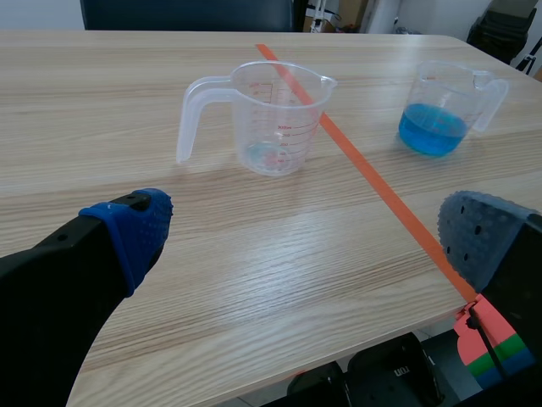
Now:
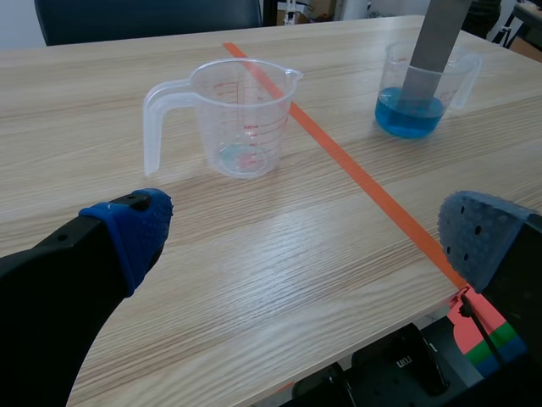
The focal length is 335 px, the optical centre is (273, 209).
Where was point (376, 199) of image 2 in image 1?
[394, 209]
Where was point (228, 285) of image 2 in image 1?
[249, 274]
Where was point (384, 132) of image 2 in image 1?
[406, 146]
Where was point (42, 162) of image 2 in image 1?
[80, 140]
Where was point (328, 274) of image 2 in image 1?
[344, 274]
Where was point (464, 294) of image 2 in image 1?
[472, 307]
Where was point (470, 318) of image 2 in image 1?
[476, 330]
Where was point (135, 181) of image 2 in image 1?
[166, 167]
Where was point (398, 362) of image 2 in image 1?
[395, 371]
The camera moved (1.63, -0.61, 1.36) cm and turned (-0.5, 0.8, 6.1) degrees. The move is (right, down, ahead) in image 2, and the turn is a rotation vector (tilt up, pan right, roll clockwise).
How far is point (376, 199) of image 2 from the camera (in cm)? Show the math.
Match in image 1: (394, 209)
Lens distortion: small
With the camera's turn undone = (394, 209) rotated by (0.5, -0.8, -6.1) degrees = (388, 194)
Disparity in x = 388 - 376 = 12 px
Pixels from centre = 388 - 273 = 115 px
Depth = (focal length * move right - pixels from centre * move ahead) / disparity = (335 * 1.63 - 115 * 1.36) / 12 = (546.05 - 156.4) / 12 = 389.65 / 12 = 32.5 cm
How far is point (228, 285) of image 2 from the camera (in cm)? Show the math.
Match in image 1: (249, 274)
Lens distortion: small
With the camera's turn undone = (249, 274) rotated by (0.5, -0.8, -6.1) degrees = (251, 273)
Disparity in x = 251 - 228 = 23 px
Pixels from centre = 251 - 273 = -22 px
Depth = (focal length * move right - pixels from centre * move ahead) / disparity = (335 * 1.63 - (-22) * 1.36) / 23 = (546.05 - (-29.92)) / 23 = 575.97 / 23 = 25.0 cm
